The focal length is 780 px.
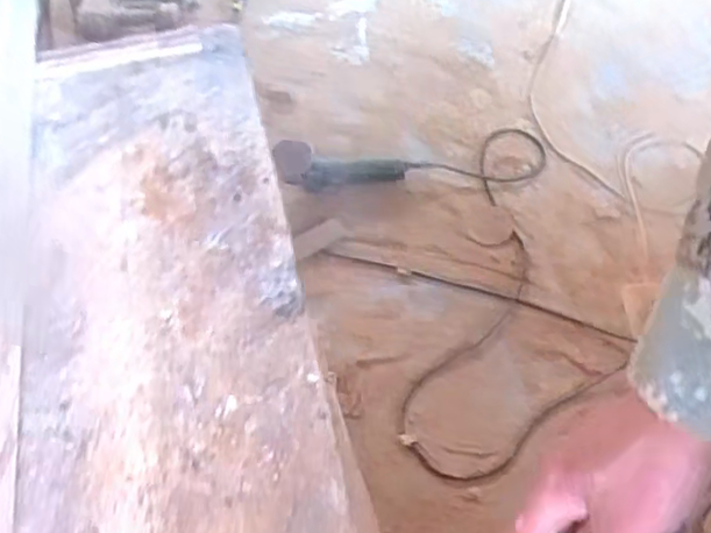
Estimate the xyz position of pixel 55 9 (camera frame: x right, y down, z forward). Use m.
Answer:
(-0.744, -0.637, 1.964)

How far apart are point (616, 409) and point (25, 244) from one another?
1.03 meters

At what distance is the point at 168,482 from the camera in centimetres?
59.3

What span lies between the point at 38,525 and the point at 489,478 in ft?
2.88

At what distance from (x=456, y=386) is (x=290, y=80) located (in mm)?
828

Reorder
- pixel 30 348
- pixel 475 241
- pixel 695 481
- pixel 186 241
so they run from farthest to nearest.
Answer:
pixel 475 241, pixel 186 241, pixel 30 348, pixel 695 481

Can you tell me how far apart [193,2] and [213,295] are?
148.5 centimetres

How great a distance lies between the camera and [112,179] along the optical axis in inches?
30.56

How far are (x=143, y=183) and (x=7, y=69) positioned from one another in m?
0.21

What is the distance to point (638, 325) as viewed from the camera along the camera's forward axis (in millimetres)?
1455

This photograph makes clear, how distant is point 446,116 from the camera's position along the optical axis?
172.2cm

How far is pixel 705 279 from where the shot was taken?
369 millimetres

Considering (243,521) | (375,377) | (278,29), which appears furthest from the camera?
(278,29)

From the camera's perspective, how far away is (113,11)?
1918 mm

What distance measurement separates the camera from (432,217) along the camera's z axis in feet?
5.28

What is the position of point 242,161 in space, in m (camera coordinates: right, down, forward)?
(-0.114, -0.106, 0.790)

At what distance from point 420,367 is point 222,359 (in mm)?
834

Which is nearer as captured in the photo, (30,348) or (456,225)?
(30,348)

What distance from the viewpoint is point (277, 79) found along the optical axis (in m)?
1.82

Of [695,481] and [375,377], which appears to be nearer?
[695,481]

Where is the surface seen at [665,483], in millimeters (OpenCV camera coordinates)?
(151, 106, 374)

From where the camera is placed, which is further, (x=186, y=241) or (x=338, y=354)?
(x=338, y=354)

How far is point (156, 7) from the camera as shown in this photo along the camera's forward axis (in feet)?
6.33
